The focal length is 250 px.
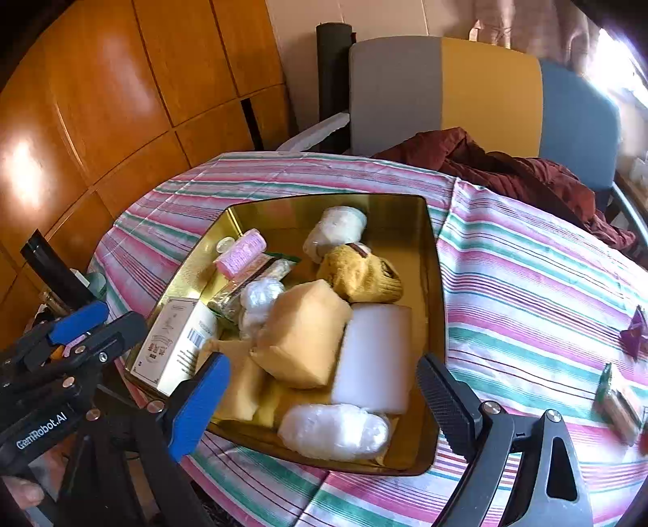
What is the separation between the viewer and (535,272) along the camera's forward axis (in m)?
0.23

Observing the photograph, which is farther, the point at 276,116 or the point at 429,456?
the point at 276,116

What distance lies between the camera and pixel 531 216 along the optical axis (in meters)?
0.29

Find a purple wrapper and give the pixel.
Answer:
(634, 337)

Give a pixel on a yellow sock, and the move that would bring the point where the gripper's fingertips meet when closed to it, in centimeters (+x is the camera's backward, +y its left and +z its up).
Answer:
[361, 276], offset (-8.9, -3.2, 4.3)

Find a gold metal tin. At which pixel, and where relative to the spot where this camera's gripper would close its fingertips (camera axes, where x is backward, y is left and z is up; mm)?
(438, 284), offset (-63, -94, 36)

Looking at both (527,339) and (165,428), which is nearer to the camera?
(165,428)

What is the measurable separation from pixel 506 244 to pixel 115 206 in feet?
3.47

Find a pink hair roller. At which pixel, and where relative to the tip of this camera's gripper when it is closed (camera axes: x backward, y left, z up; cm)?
(241,253), offset (-16.3, 10.0, 7.3)

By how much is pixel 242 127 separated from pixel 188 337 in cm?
115.9

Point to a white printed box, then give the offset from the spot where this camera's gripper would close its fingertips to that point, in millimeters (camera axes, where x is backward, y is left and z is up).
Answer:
(174, 345), offset (-58, 131, -17)

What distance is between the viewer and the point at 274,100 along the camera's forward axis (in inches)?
42.05

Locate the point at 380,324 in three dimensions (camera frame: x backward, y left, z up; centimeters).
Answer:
(-20.6, -4.8, -3.5)

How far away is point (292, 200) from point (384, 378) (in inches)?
9.75

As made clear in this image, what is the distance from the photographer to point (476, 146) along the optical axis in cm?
43.7

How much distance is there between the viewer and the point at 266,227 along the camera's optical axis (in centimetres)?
35.9

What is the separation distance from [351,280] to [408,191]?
239 mm

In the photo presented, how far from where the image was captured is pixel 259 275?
0.877ft

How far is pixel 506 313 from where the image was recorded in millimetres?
207

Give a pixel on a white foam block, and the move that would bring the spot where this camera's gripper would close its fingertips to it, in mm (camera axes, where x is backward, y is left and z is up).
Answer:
(373,357), offset (-56, -38, -20)

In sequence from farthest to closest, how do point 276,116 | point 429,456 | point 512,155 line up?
1. point 276,116
2. point 512,155
3. point 429,456

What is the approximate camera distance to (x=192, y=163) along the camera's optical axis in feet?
2.80

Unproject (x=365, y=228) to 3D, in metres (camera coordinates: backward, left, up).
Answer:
(-0.318, -0.056, 0.072)
